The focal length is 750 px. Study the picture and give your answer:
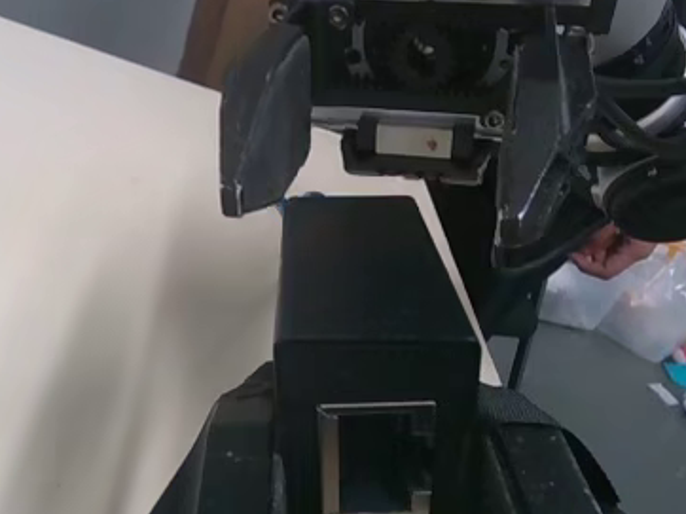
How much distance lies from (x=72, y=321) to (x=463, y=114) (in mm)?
172

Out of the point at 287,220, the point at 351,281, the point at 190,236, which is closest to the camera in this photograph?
the point at 351,281

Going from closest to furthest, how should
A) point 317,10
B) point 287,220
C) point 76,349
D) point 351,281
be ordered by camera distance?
point 351,281 → point 287,220 → point 317,10 → point 76,349

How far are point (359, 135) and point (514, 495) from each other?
133 millimetres

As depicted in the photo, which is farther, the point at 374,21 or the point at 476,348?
the point at 374,21

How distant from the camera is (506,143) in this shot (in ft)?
0.476

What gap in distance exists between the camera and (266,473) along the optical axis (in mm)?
67

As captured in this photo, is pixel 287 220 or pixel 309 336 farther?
pixel 287 220

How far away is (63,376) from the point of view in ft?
0.812

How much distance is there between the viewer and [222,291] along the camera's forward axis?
34.1 centimetres

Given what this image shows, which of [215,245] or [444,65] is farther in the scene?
[215,245]

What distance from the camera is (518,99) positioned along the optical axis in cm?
15.4

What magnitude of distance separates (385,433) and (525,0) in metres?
0.136

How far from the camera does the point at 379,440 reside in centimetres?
7.6

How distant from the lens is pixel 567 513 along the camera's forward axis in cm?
6.4

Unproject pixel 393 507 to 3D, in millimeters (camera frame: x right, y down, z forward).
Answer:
(5, 26, 77)

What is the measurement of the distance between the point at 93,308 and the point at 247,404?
233 millimetres

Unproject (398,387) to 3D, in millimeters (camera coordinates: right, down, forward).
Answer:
(6, 13, 74)

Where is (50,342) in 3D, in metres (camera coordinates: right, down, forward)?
(-0.105, 0.031, 0.262)

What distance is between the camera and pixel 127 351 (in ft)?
0.901

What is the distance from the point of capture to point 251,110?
0.452ft

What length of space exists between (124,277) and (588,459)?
27.4cm

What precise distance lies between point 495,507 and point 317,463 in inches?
0.71
